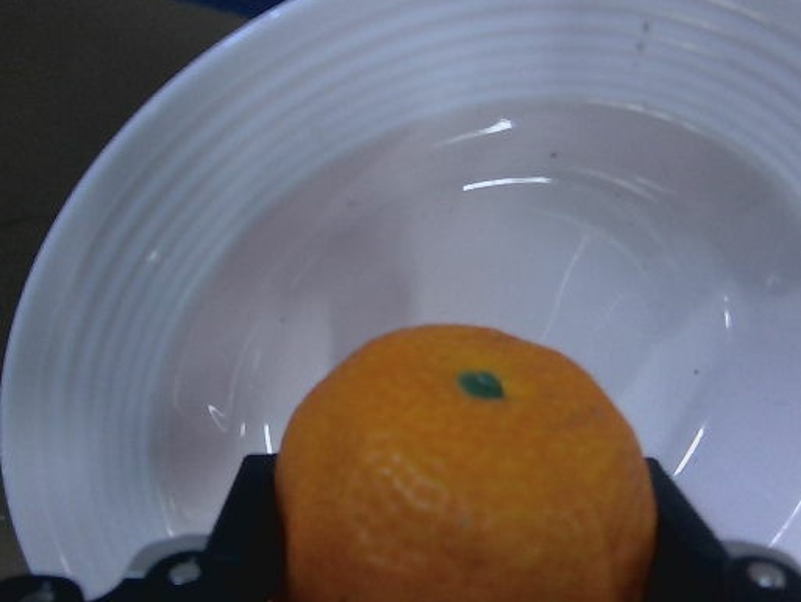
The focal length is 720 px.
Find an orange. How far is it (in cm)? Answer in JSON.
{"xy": [462, 479], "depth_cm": 11.1}
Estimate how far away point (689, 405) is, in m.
0.189
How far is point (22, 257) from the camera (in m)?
0.166
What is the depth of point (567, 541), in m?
0.108
